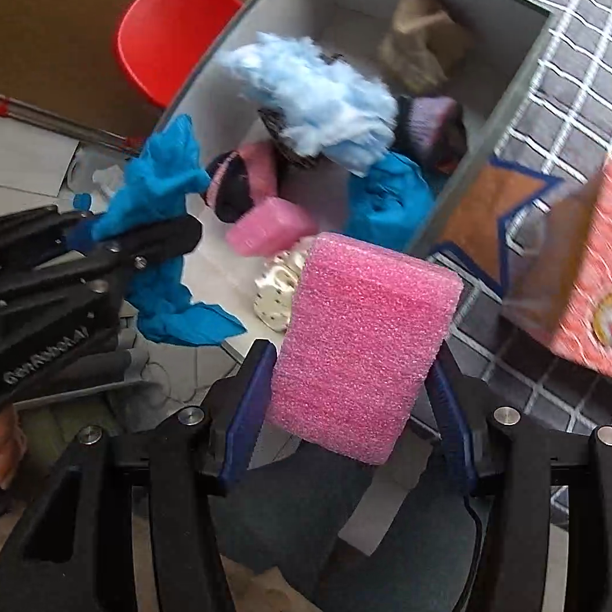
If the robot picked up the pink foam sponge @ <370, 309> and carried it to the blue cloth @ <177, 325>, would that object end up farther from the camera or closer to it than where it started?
farther
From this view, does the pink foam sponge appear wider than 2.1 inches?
no
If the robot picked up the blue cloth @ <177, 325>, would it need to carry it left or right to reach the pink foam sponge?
right
